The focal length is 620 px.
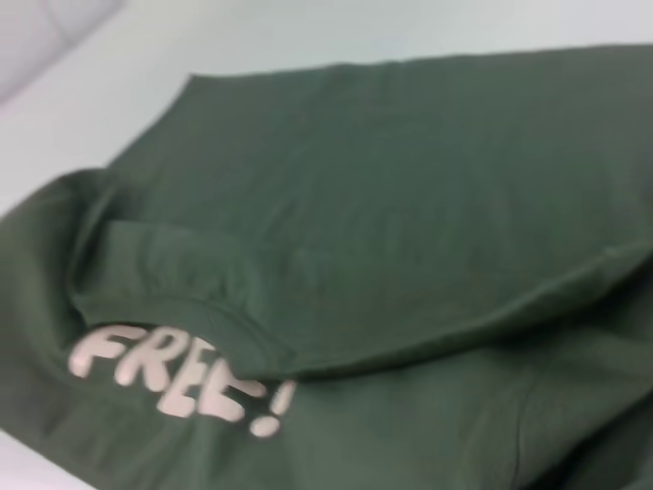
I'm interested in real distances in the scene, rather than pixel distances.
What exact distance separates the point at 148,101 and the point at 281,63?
163 millimetres

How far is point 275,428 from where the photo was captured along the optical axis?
0.320 metres

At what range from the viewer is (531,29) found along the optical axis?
51.9 cm

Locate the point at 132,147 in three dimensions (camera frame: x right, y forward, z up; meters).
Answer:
(-0.201, 0.624, 0.100)

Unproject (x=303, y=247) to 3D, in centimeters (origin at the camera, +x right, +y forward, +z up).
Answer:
(-1.9, 41.4, 0.0)

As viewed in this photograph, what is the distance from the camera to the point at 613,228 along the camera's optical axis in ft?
1.148

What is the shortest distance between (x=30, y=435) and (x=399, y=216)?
0.263 m

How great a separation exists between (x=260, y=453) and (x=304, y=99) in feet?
1.173

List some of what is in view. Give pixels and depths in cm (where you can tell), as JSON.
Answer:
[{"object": "shirt", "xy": [408, 183], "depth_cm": 43.6}, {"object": "lettering", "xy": [179, 372]}]

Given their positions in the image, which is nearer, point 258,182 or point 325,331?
point 325,331

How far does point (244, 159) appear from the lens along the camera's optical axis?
0.533 meters

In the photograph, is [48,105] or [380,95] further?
[48,105]

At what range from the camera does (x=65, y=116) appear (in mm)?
757

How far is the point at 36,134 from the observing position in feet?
2.468

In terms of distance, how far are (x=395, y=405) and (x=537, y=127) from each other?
0.781 ft

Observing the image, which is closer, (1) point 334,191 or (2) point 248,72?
(1) point 334,191

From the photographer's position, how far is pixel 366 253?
0.394m

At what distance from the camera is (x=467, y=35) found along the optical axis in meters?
0.549
